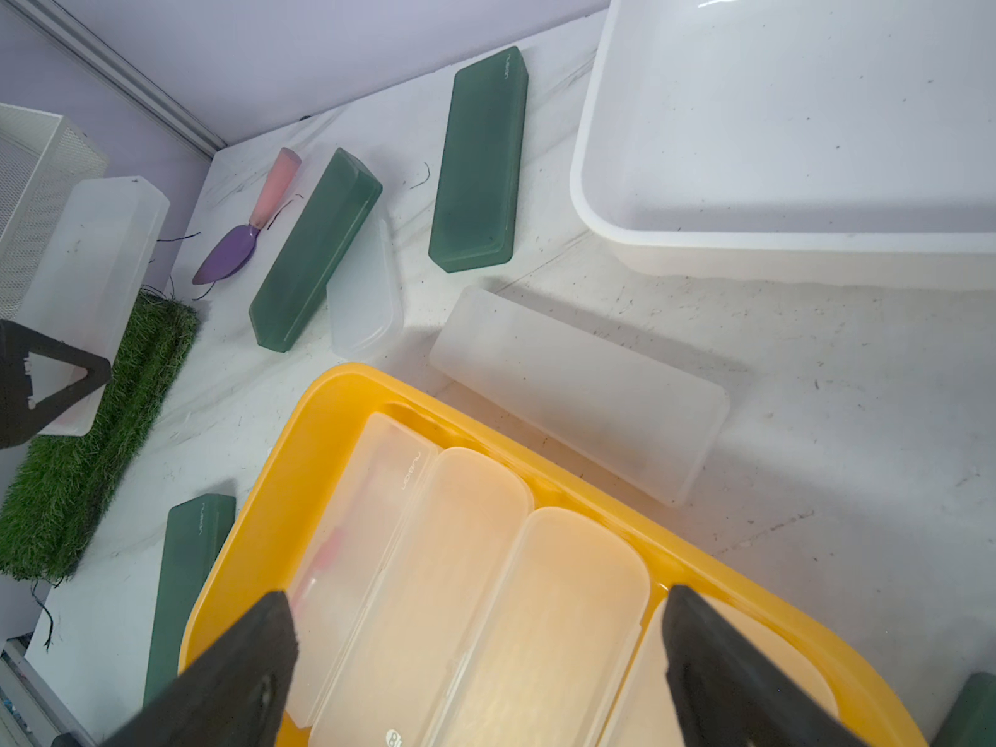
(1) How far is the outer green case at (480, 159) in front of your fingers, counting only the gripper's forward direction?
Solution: 13.5 in
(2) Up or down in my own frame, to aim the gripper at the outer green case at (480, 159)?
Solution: up
